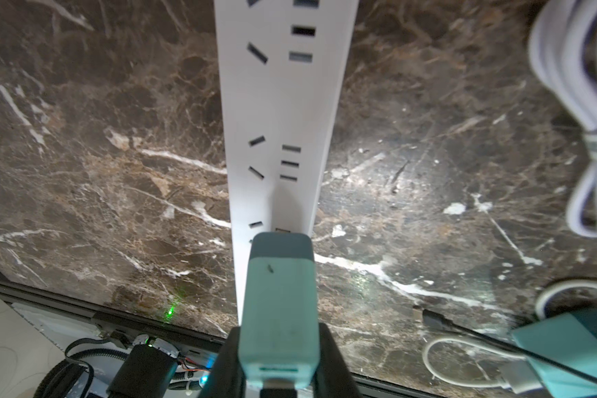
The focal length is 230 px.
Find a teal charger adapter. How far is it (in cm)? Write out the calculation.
Location: (279, 334)
Edges: (243, 309), (317, 311)
Size in pixels = sqrt((317 - 243)^2 + (311 - 309)^2) = 74 px
True size: about 2.5 cm
Depth = focal length * true size / size in pixels = 230 * 2.5 / 74 = 7.8 cm
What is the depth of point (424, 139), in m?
0.107
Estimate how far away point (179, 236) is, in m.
0.189
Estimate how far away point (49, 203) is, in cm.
20.4
